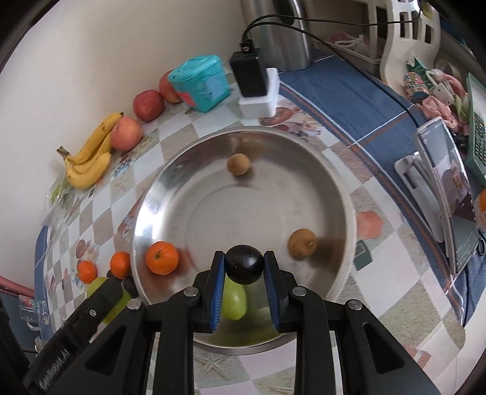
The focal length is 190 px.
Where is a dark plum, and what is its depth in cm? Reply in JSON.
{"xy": [244, 263], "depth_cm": 10.7}
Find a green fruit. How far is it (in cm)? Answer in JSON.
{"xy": [234, 299], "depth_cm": 13.7}
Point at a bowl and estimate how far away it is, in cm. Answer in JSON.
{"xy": [343, 200], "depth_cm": 14.0}
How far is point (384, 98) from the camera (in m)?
0.205
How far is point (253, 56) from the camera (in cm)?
17.0
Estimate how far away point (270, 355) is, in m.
0.134
